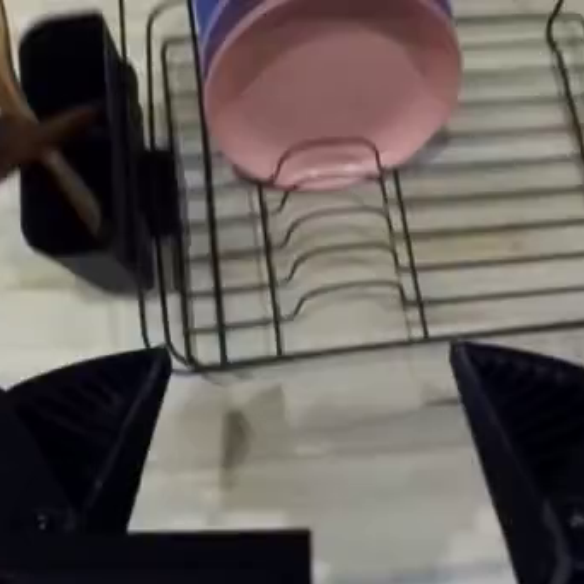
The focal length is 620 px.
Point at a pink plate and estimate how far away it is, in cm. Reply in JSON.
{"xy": [333, 79], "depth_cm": 42.9}
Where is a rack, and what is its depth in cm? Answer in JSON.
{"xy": [538, 231], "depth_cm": 50.8}
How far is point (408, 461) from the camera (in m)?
0.454
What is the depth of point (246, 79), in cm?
41.8
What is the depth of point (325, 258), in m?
0.490
